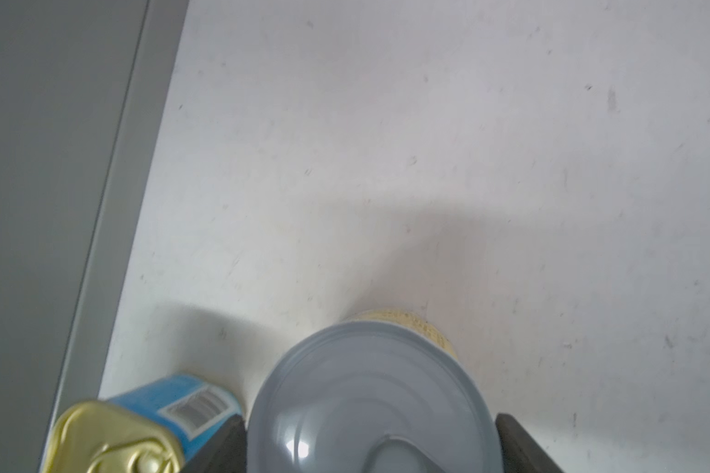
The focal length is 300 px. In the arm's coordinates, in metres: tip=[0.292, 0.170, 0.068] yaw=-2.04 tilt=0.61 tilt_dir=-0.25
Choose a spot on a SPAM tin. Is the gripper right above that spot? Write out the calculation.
SPAM tin: pixel (106, 458)
Where the gripper would land: (382, 390)
Error right in the image ≈ -0.097 m
Error up in the image ≈ -0.013 m
Image right, in the arm's axes = (cos(yaw), sin(yaw)) = (cos(-2.04), sin(-2.04)) = (-0.452, -0.892)
Image up, in the arm's axes = (-sin(yaw), cos(yaw)) = (0.892, -0.452)
Move = error right × image right + error up × image up = -0.097 × (-0.452, -0.892) + (-0.013) × (0.892, -0.452) = (0.032, 0.092) m
Target = tip + move = (0.292, 0.170) + (0.032, 0.092) = (0.324, 0.262) m
Distance to move = √(0.032² + 0.092²) = 0.097 m
Lined up (within 0.02 m)? 0.097 ≥ 0.02, so no
